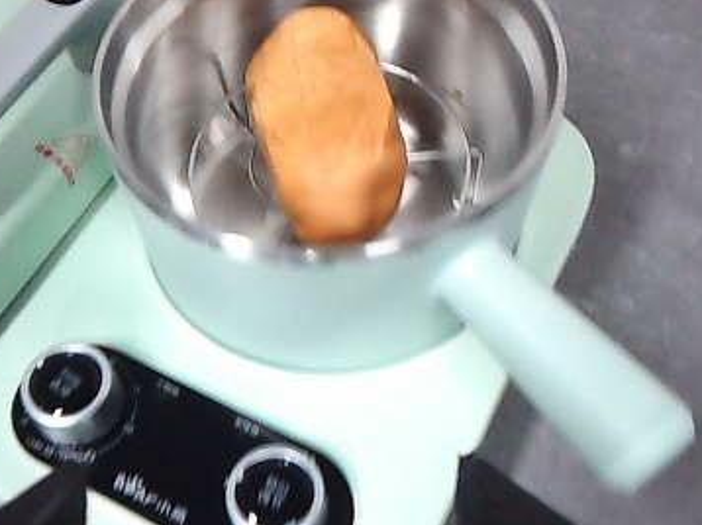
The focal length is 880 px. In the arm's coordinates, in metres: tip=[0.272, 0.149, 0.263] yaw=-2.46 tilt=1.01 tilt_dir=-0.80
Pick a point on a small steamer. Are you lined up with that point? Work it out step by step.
Small steamer: pixel (430, 102)
Where the gripper would land, going straight down: below the picture
Offset right in the picture ~ 0.044 m
Offset up in the picture ~ 0.209 m
Picture right, in the arm's axes = (cos(yaw), sin(yaw)) = (cos(-2.46), sin(-2.46)) = (-0.777, -0.630)
Picture up, in the arm's axes = (-sin(yaw), cos(yaw)) = (0.630, -0.777)
Move = offset right * picture right + offset up * picture up = 0.044 * (-0.777, -0.630) + 0.209 * (0.630, -0.777) = (0.097, -0.190) m
Target = tip + move = (0.272, 0.149) + (0.097, -0.190) = (0.369, -0.041) m
Distance to move = sqrt(0.097**2 + (-0.190)**2) = 0.213 m
Lined up (within 0.02 m)? 0.213 >= 0.02, so no
